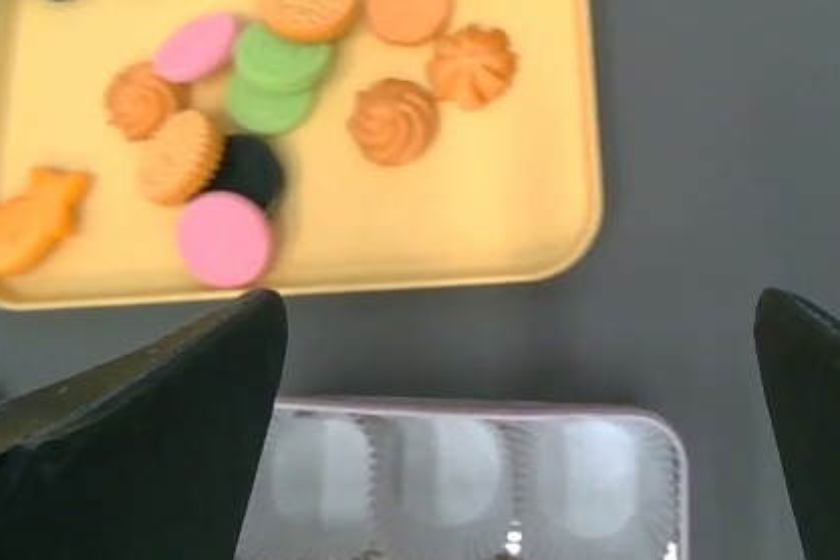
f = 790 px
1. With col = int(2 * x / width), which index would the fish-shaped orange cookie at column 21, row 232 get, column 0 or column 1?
Column 0.
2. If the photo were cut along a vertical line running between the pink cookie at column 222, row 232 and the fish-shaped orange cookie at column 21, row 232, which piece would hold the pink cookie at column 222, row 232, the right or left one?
Right.
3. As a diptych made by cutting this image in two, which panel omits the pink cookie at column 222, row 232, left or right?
Right.
